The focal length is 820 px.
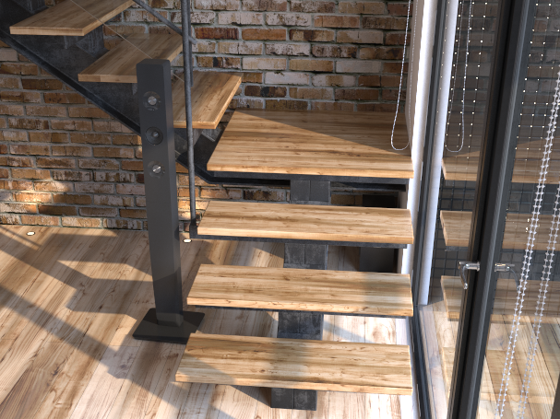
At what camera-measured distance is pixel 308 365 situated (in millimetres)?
3087

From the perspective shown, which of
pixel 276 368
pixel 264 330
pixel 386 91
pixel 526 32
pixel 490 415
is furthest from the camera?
pixel 386 91

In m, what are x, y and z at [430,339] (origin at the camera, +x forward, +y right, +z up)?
(3.06, 0.57, -0.49)

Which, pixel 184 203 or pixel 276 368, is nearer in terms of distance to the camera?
pixel 276 368

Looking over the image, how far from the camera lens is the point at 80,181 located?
461 centimetres

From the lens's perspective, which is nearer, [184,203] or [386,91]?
[386,91]

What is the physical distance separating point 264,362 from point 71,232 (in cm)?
198

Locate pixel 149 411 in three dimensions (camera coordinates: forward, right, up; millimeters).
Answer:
(3110, -503, -780)

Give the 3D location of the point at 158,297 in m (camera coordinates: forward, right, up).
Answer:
(3.59, -0.54, -0.39)

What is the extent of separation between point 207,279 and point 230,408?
1.77ft

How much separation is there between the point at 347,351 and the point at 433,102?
112 centimetres

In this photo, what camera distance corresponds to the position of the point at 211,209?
11.6 ft

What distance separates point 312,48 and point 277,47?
0.18 m

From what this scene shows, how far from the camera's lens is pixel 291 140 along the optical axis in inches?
151

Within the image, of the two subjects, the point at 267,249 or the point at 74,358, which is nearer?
the point at 74,358

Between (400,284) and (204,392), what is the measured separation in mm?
907

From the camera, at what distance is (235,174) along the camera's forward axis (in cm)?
363

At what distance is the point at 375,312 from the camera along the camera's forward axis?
10.3 feet

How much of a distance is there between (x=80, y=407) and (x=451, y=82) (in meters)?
1.84

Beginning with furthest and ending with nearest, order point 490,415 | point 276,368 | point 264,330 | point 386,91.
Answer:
1. point 386,91
2. point 264,330
3. point 276,368
4. point 490,415

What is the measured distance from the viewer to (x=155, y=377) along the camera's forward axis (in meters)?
3.33

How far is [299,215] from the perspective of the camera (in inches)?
137

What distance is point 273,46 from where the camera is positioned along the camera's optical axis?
4.23 m
